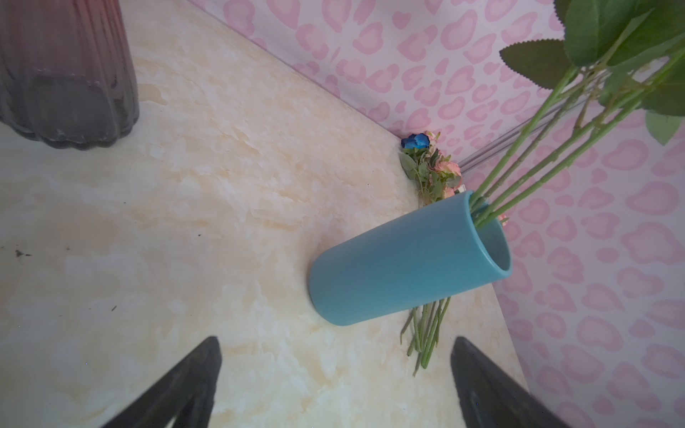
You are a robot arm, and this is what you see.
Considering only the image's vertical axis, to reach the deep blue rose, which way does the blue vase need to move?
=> up
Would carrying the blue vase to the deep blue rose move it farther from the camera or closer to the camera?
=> farther
